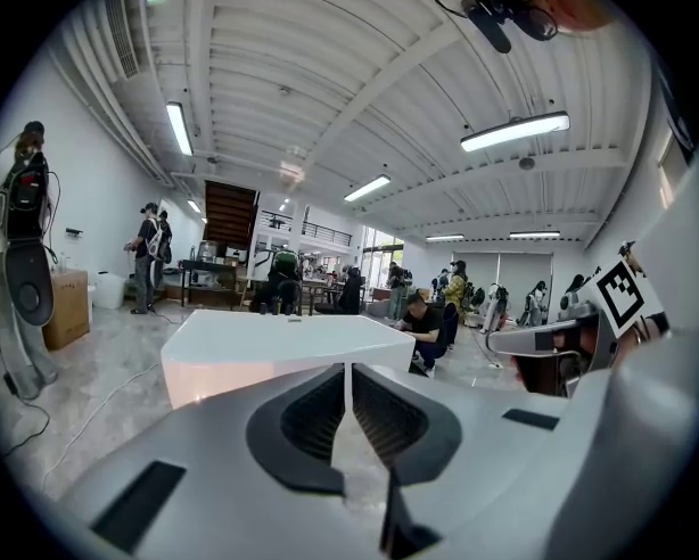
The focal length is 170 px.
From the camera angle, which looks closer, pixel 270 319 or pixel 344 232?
pixel 270 319

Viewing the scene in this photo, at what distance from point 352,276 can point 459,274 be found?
1.779 meters

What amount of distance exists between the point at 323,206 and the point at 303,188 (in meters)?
0.699

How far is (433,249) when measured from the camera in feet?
17.412

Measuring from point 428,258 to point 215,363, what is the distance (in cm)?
582.8

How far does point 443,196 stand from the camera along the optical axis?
3.037m

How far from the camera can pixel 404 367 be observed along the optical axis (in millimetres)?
1116

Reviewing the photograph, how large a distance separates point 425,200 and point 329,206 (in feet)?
7.590

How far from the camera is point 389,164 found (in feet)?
8.015

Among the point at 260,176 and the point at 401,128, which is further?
the point at 260,176

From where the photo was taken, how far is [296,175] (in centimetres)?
299.8

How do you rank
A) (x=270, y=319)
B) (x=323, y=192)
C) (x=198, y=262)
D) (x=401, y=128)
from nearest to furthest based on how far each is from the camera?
1. (x=270, y=319)
2. (x=401, y=128)
3. (x=198, y=262)
4. (x=323, y=192)

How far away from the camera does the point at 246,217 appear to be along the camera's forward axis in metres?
4.181

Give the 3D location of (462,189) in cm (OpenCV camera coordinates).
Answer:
(209.0, -167.4, 263.3)

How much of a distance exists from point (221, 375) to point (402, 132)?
9.181 feet

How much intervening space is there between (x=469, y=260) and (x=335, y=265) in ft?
14.607

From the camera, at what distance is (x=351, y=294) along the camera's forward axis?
258.8cm

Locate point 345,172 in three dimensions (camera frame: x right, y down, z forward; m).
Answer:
(-0.069, -1.990, 2.873)

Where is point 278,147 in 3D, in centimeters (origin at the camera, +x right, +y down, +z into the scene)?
(-114.9, -216.8, 227.0)

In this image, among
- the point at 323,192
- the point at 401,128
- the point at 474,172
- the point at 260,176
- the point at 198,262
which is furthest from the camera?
the point at 323,192

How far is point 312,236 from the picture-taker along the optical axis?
534.2 cm

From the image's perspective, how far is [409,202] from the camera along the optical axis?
359.0 centimetres

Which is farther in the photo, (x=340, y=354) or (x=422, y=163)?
(x=422, y=163)
